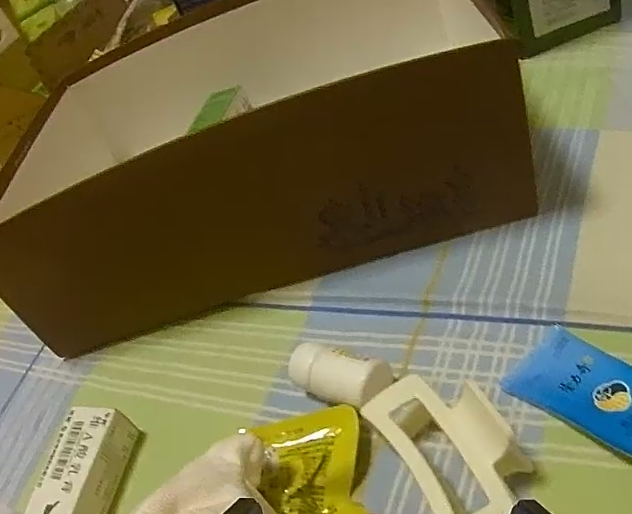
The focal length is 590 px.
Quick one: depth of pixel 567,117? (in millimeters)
394 millimeters.
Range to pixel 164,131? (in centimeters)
54.7 centimeters.
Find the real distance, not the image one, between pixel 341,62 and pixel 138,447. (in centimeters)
35.8 centimeters.
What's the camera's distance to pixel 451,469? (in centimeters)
24.4 centimeters.
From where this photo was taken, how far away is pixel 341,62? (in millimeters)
513 millimeters.
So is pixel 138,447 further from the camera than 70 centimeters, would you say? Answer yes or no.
No.
